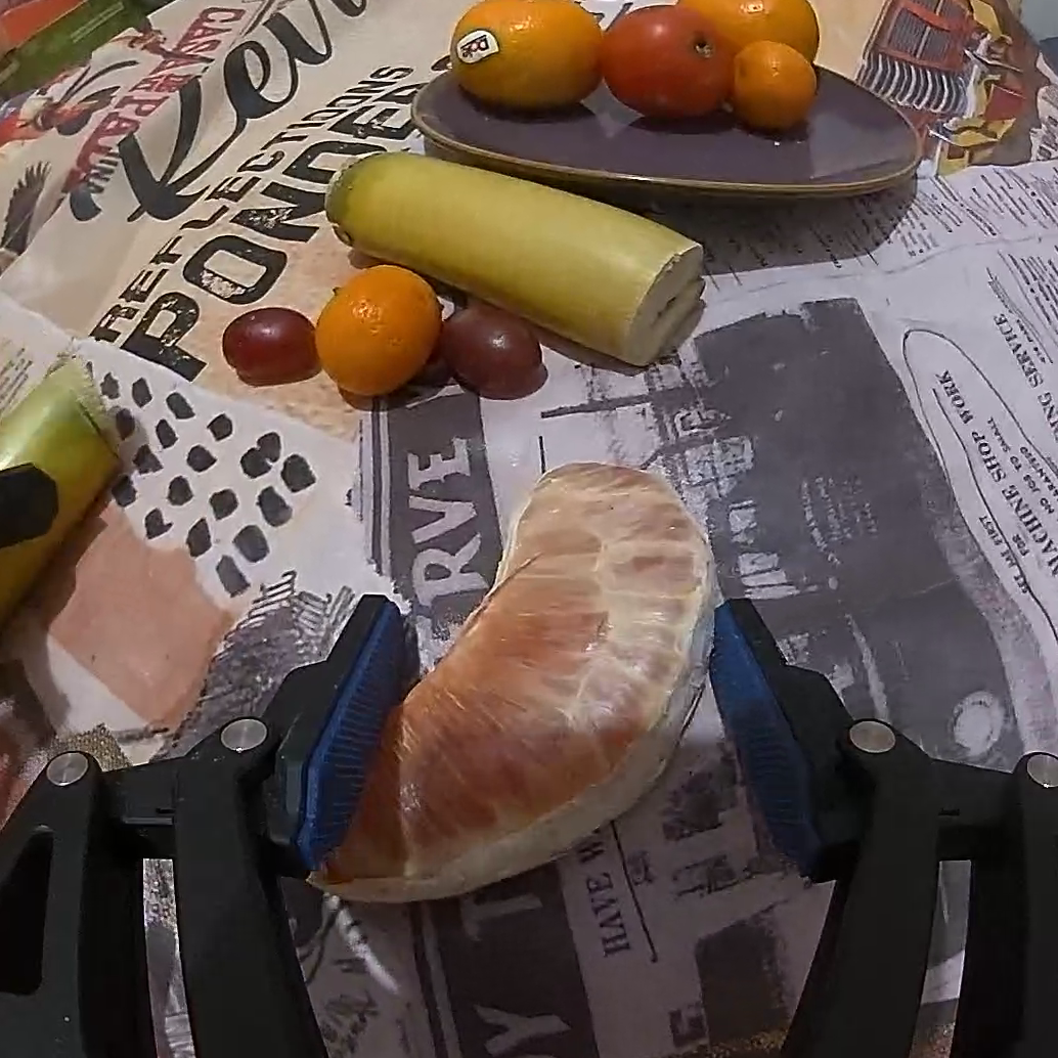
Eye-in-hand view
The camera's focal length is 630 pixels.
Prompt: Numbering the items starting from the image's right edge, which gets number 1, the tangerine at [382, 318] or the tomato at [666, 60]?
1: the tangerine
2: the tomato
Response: 2

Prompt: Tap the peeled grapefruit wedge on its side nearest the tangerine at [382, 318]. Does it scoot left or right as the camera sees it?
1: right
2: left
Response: 1

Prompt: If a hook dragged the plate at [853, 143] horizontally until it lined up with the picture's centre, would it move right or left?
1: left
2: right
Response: 1

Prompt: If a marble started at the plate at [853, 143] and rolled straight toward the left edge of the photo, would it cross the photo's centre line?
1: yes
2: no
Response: 1

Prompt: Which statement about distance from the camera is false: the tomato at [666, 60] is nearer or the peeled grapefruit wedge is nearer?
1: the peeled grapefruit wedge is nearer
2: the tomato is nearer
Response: 2

